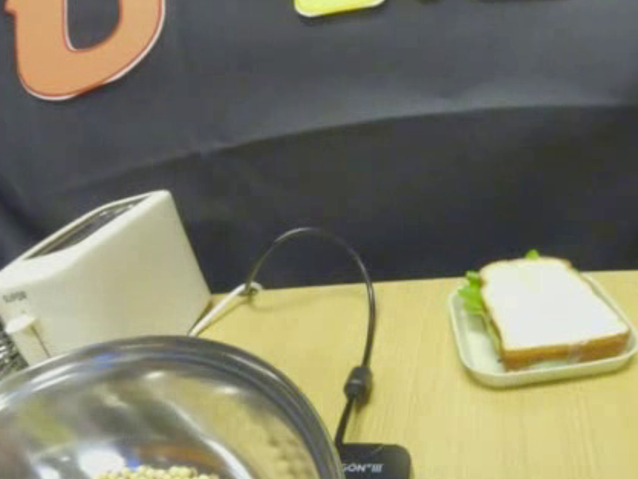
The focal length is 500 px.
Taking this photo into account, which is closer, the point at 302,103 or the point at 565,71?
the point at 565,71

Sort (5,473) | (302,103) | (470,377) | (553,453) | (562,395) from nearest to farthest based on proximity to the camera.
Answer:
(5,473) < (553,453) < (562,395) < (470,377) < (302,103)

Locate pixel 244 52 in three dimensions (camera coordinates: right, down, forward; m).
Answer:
(-0.107, -0.287, 0.612)

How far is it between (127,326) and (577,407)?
1.244 ft

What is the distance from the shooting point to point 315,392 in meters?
0.379

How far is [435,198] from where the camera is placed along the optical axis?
2.048 ft

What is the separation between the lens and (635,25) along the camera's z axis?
47.3cm

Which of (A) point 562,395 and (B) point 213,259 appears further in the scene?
(B) point 213,259

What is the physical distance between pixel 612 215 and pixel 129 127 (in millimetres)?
672

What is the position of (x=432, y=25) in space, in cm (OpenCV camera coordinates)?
(12.5, -31.3, 55.6)

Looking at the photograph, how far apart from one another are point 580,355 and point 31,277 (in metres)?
0.441

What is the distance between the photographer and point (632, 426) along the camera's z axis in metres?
0.259

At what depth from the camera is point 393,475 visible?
0.733 ft

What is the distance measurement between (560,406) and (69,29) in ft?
2.671

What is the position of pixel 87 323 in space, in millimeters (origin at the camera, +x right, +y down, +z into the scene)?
(-195, 68, 375)

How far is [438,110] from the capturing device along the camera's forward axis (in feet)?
1.926

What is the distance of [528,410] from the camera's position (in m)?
0.302

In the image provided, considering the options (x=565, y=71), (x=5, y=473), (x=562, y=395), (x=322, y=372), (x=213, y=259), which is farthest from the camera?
(x=213, y=259)

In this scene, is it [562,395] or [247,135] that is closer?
[562,395]

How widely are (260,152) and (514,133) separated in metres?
0.325

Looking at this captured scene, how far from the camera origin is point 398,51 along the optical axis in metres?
0.576

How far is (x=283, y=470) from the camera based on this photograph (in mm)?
180

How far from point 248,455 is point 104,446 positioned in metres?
0.101
